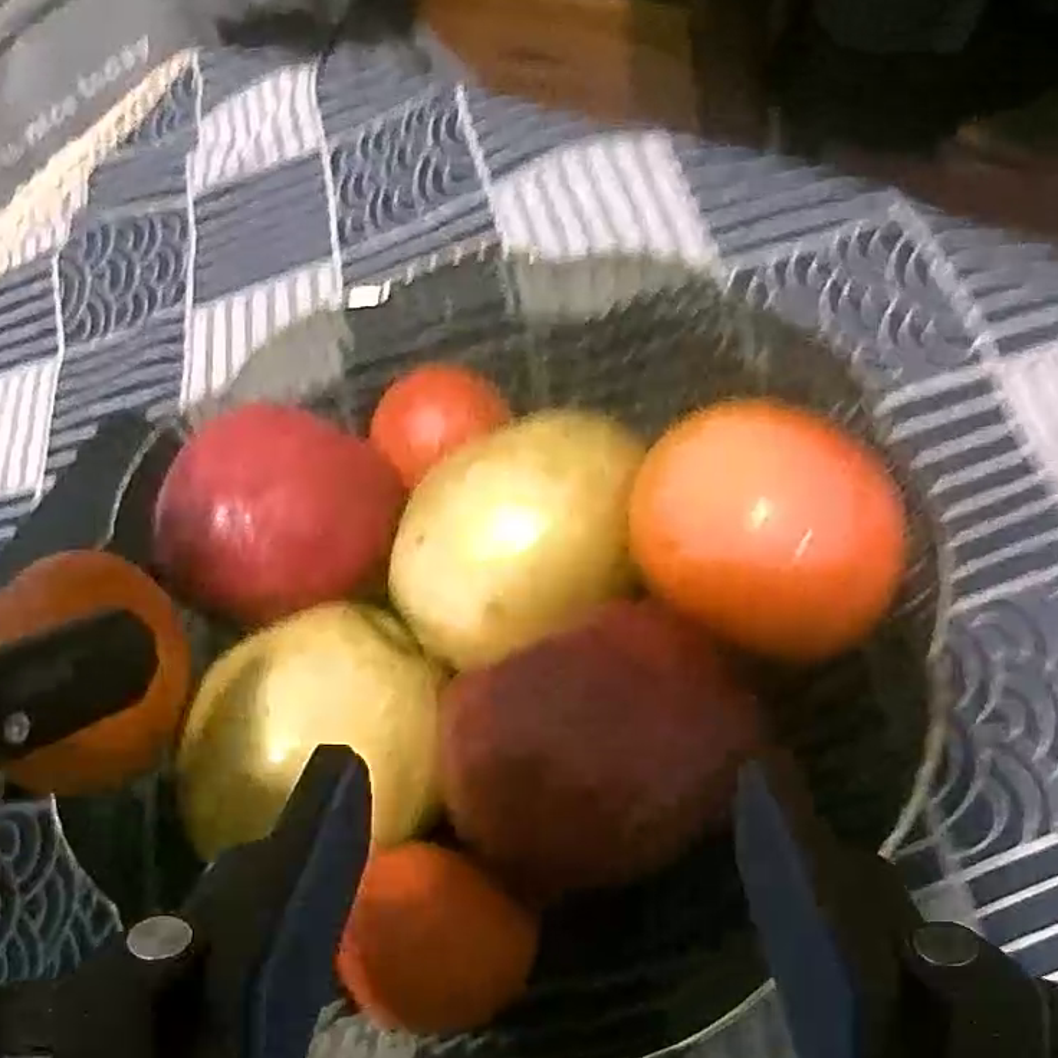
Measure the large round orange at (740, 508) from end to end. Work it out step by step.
Real span ≈ 6.4 cm
Endpoints: (649, 454), (892, 600)
Span in the image = √((892 − 649)² + (600 − 454)²) = 283 px
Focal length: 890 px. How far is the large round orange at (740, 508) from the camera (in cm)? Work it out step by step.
Distance = focal length × real span / span in the image = 890 × 6.4 / 283 = 20.1 cm
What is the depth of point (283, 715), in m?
0.20
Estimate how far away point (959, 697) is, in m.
0.21
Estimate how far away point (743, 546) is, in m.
0.19
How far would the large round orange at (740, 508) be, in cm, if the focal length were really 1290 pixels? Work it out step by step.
Distance = focal length × real span / span in the image = 1290 × 6.4 / 283 = 29.2 cm
